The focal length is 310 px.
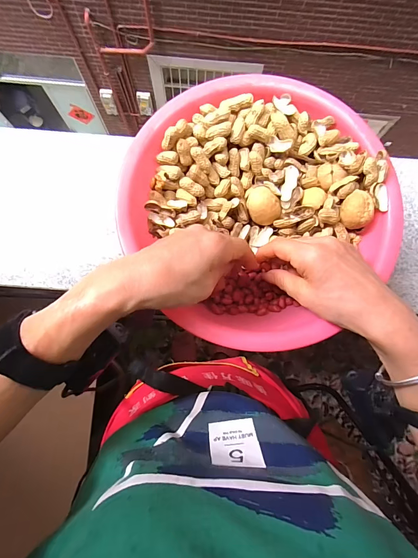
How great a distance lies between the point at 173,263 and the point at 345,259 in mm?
141

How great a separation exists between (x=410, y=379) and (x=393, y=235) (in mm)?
134

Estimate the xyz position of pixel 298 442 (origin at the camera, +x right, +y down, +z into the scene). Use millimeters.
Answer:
(76, 138, 264)

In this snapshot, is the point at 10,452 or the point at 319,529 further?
the point at 10,452

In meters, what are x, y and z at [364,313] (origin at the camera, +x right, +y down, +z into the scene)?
(0.122, 0.027, 0.245)

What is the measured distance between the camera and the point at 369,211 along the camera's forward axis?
30.0cm

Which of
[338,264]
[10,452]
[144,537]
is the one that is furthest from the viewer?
[10,452]

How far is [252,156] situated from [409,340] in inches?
8.61

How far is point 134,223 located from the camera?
0.973ft

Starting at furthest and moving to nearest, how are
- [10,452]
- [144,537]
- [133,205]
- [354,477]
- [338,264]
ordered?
1. [354,477]
2. [10,452]
3. [133,205]
4. [338,264]
5. [144,537]

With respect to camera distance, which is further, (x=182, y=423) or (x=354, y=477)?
(x=354, y=477)

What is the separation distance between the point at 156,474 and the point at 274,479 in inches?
3.37

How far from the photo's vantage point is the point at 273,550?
170mm

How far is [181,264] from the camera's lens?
22.7 centimetres

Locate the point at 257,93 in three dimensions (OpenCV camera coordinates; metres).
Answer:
(0.050, -0.190, 0.320)

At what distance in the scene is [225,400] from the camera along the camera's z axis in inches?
12.93

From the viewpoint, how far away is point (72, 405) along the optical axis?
0.810 metres

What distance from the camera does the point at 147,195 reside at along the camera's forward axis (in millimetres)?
319

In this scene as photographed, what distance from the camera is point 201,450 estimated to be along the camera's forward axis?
26.2 centimetres

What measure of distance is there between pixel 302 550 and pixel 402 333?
0.159 m

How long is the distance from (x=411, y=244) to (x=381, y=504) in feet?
2.873

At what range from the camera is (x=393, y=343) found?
0.239 meters

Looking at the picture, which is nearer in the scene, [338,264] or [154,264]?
[154,264]
